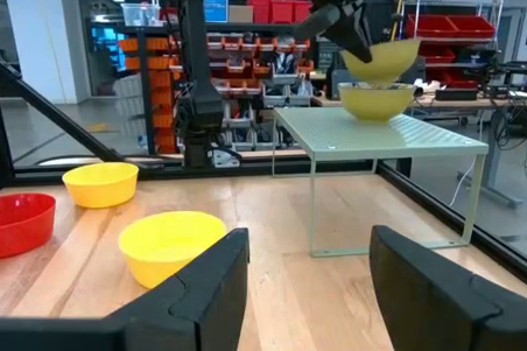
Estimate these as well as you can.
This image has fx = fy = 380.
**Question:** How big is the resting yellow bowl seen at [373, 103] along its longest side in centimeters? A rough figure will do.
**Answer:** 10

